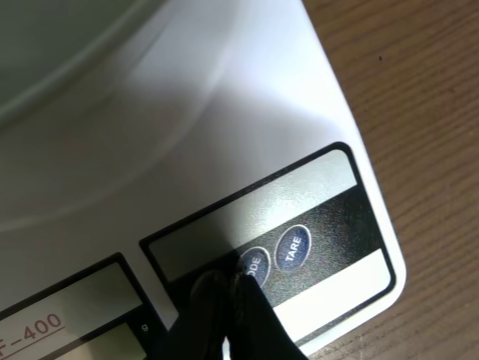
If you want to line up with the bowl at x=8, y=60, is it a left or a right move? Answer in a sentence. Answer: Aligning the TCP with the bowl at x=8, y=60 requires a shift to the left.
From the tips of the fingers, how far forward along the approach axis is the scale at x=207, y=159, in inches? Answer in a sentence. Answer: Along the tool axis, the scale at x=207, y=159 sits beyond the tool tip by 0.5 in.
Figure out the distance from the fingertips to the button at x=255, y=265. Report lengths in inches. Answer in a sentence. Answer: The button at x=255, y=265 lies roughly 0.5 in from the fingertips.
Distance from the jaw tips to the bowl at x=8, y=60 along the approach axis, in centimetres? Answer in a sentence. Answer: Moving straight along its axis, the tool tip reaches the level of the bowl at x=8, y=60 after 2.4 cm.
